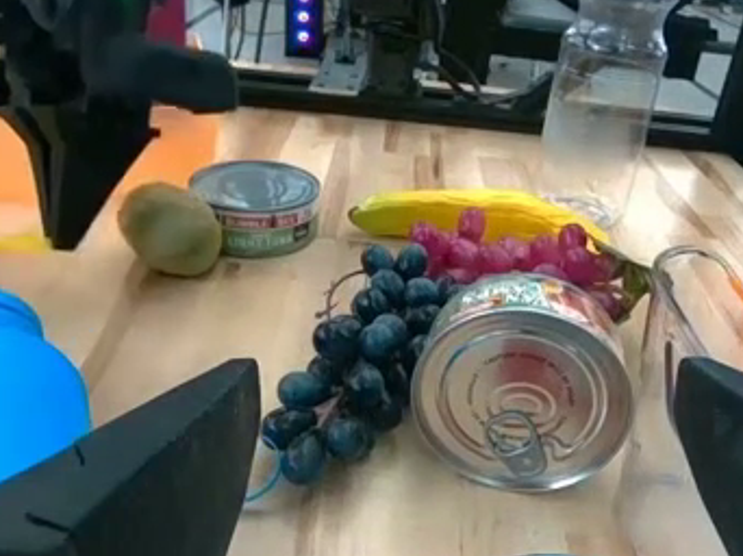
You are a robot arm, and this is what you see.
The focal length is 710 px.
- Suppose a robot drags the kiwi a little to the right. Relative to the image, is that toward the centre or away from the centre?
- Toward the centre.
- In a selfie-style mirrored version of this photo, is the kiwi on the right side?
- Yes.
